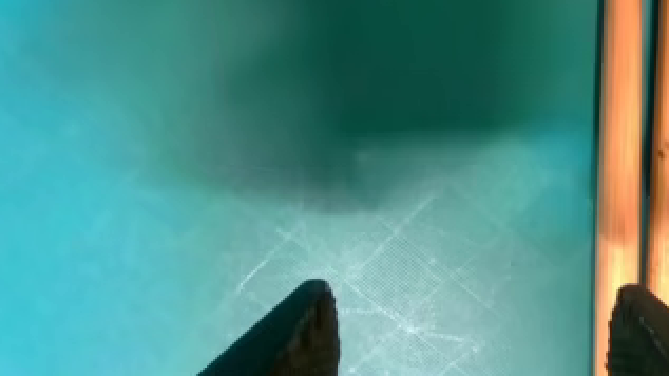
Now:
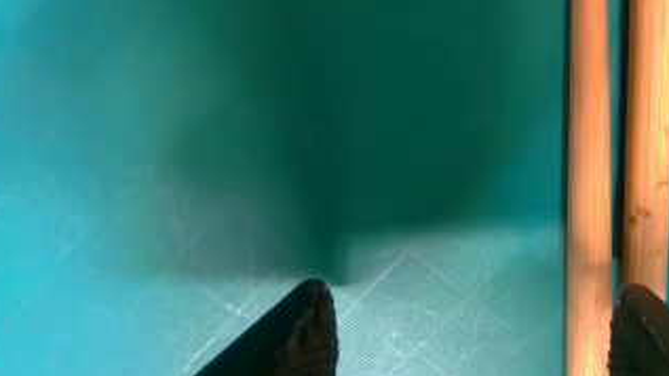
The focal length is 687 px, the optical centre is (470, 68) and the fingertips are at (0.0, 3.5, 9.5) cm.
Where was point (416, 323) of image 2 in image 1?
[454, 251]
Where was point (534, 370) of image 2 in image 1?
[565, 296]
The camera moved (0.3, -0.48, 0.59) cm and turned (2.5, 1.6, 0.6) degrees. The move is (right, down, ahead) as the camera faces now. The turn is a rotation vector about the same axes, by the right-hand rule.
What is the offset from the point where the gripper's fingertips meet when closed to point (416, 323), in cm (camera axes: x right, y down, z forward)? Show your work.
Same point in image 1: (454, 251)
Lens distortion: small
Without the rotation = (454, 251) rotated by (-2.5, -1.6, -0.6) degrees = (437, 284)
Parallax in y = 284 - 323 = -39 px
Pixels from centre = 284 - 68 = 216 px
Depth = (focal length · move down - pixels from centre · move ahead) / parallax = (687 · (-0.48) - 216 · 0.59) / (-39) = (-329.76 - 127.44) / (-39) = -457.2 / (-39) = 11.7 cm
Right of the camera = (x - centre x) · depth / focal length = (416 - 470) · 11.7 / 687 = -0.9 cm
Down from the camera = (y - centre y) · depth / focal length = (323 - 68) · 11.7 / 687 = 4.3 cm
Offset = (right, down, depth) - fingertips = (-0.9, 4.3, 11.7) - (0.0, 3.5, 9.5) = (-0.9, 0.8, 2.2) cm
Would closing now pinch that exact spot? no
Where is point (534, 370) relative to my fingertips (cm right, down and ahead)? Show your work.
Same point in image 1: (565, 296)
Lens distortion: small
Without the rotation = (565, 296) rotated by (-2.5, -1.6, -0.6) degrees = (549, 328)
Parallax in y = 328 - 370 = -42 px
Pixels from centre = 328 - 68 = 260 px
Depth = (focal length · move down - pixels from centre · move ahead) / parallax = (687 · (-0.48) - 260 · 0.59) / (-42) = (-329.76 - 153.4) / (-42) = -483.16 / (-42) = 11.5 cm
Right of the camera = (x - centre x) · depth / focal length = (534 - 470) · 11.5 / 687 = 1.1 cm
Down from the camera = (y - centre y) · depth / focal length = (370 - 68) · 11.5 / 687 = 5.1 cm
Offset = (right, down, depth) - fingertips = (1.1, 5.1, 11.5) - (0.0, 3.5, 9.5) = (1.1, 1.6, 2.0) cm
Would closing now pinch that exact spot? no
